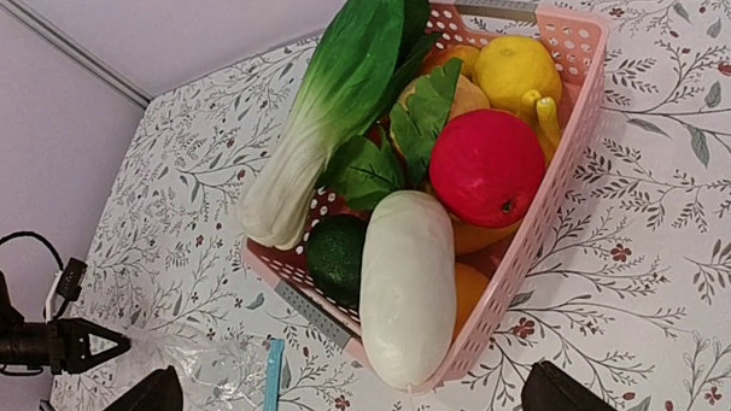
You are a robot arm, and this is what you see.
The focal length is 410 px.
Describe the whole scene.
A pink perforated basket full of fruits and vegetables, which look artificial, sits on a white surface with a floral pattern. Among them are a leafy green vegetable, a long white one, a round red one and some yellow ones. A black gripper-like device is at the left, near a clear plastic bag with a blue strip.
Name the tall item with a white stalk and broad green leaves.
A bok choy, likely artificial
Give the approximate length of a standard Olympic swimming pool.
A standard Olympic swimming pool is 50 metres long.
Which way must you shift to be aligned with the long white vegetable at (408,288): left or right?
right
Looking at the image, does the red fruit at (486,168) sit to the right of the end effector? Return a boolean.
true
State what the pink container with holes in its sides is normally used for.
It is normally used for holding and storing things, such as fruit and vegetables.
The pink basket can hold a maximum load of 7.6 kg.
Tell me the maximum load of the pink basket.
The pink basket can hold a maximum load of 7.6 kg.
